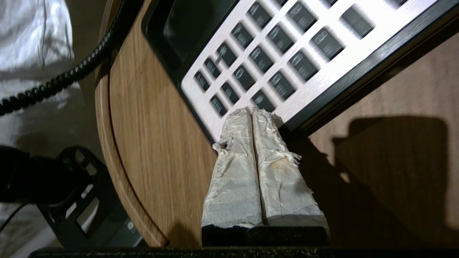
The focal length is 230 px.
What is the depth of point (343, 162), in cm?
14.9
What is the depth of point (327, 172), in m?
0.154
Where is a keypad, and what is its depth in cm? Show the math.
Pixel: (324, 39)
Edge pixels: (317, 33), (337, 54)
Span in the image = sqrt((337 - 317)^2 + (54 - 33)^2) = 29 px
Physical span ≈ 1.5 cm
Distance = focal length * physical span / span in the image = 230 * 1.5 / 29 = 11.9 cm
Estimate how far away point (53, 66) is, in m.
0.400
